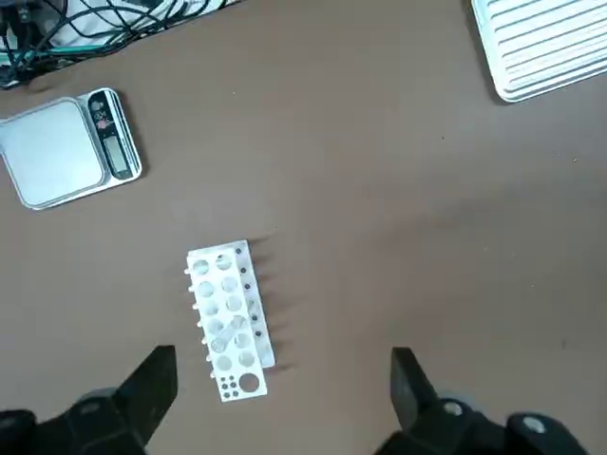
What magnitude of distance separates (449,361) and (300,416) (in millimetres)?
273

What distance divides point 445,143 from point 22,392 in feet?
2.78

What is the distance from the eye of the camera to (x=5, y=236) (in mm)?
626

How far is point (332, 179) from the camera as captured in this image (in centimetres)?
59.3

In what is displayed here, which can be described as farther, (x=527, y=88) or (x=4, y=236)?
(x=4, y=236)

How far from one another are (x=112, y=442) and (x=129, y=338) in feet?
2.08

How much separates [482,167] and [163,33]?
1.790 feet

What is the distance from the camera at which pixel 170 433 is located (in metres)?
0.65

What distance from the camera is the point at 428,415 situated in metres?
0.09

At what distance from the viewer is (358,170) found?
1.936ft

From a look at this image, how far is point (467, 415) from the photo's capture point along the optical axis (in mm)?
91

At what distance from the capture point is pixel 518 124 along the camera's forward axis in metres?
0.57

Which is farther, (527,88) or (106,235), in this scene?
(106,235)

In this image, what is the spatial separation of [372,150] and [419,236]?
15.7cm

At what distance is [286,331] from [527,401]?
1.401 ft

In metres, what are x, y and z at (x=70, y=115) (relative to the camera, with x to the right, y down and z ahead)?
(-0.365, -0.176, 0.578)

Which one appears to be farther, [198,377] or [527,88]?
[198,377]

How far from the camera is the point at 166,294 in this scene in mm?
624

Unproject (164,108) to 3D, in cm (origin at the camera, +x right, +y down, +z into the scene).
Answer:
(-22.3, -19.1, 59.4)

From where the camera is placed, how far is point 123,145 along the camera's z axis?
0.58 meters

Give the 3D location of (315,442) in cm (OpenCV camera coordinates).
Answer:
(2.2, 37.9, 63.9)
